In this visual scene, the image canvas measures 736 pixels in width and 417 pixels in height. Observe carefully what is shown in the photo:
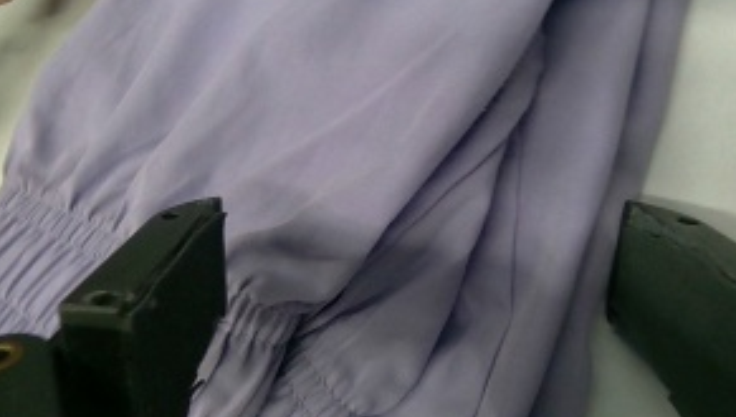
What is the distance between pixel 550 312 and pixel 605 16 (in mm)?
56

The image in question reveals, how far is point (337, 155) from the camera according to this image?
0.133m

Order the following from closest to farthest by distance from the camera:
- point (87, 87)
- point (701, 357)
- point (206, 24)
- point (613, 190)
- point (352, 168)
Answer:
point (701, 357)
point (613, 190)
point (352, 168)
point (206, 24)
point (87, 87)

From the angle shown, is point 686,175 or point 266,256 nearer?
point 686,175

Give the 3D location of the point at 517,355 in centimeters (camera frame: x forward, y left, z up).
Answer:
(9.7, -2.6, -2.6)

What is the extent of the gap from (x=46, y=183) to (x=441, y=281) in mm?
175

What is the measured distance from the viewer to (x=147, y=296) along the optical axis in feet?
0.229

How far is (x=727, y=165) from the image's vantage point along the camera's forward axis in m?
0.100

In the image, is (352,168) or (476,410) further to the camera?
(352,168)

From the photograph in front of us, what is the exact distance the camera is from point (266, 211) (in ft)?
0.455

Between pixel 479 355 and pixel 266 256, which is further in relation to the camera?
pixel 266 256

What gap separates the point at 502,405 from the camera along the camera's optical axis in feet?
0.309

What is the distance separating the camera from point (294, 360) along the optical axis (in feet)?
0.408

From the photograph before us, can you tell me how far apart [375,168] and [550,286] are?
0.150 feet

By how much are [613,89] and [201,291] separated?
84 mm

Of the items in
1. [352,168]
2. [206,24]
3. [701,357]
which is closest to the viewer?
[701,357]

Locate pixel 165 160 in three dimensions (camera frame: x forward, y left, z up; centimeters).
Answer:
(17.0, 6.3, 1.5)

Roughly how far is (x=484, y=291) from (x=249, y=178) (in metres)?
0.076

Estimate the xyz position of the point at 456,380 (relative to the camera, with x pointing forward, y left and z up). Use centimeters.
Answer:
(10.0, -1.6, -3.1)

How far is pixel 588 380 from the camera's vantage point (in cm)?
10.4

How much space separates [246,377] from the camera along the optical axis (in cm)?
12.0

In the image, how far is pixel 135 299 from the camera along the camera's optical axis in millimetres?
68

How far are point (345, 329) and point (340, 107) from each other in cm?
5.7
